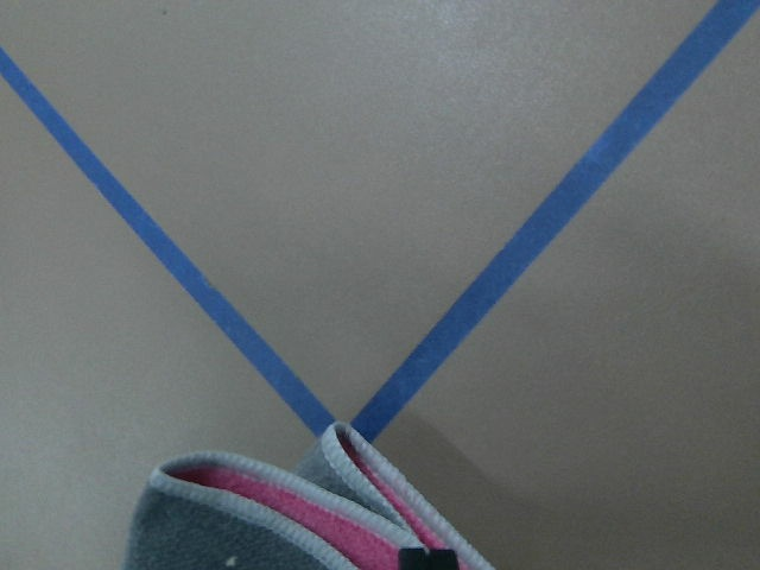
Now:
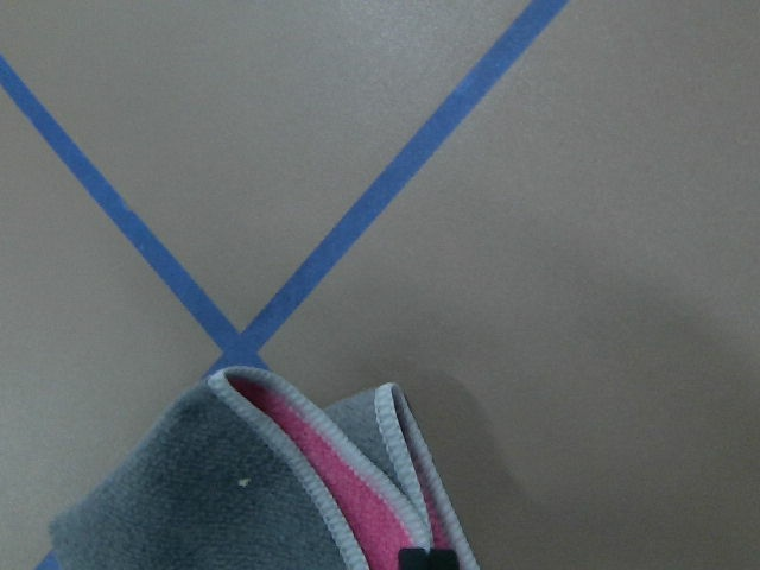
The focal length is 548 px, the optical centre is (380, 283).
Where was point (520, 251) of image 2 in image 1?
[678, 345]
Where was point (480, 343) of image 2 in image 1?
[633, 452]
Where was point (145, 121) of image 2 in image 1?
[223, 189]
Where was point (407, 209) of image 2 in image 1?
[535, 293]
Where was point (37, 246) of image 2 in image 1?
[113, 324]
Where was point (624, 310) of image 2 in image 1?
out of view
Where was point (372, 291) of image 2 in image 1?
[497, 386]
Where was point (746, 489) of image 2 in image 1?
out of view
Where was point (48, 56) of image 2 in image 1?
[111, 117]
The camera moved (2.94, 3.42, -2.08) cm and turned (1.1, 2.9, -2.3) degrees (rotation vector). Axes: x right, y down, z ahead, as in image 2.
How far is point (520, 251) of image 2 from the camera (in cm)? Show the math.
Same point in image 1: (678, 345)
Lens distortion: small
Corrected for the turn = (678, 345) rotated by (-1.1, -2.9, 2.3) degrees = (641, 365)
Disparity in x = 641 - 520 = 121 px
Pixels from centre = 641 - 380 = 261 px
Depth = (focal length * move right - pixels from centre * move ahead) / disparity = (548 * 2.94 - 261 * (-2.08)) / 121 = (1611.12 - (-542.88)) / 121 = 2154 / 121 = 17.8 cm
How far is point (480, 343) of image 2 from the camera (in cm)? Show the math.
Same point in image 1: (633, 452)
Lens distortion: small
Corrected for the turn = (633, 452) rotated by (-1.1, -2.9, 2.3) degrees = (595, 469)
Disparity in y = 469 - 343 = 126 px
Pixels from centre = 469 - 283 = 186 px
Depth = (focal length * move down - pixels from centre * move ahead) / disparity = (548 * 3.42 - 186 * (-2.08)) / 126 = (1874.16 - (-386.88)) / 126 = 2261.04 / 126 = 17.9 cm
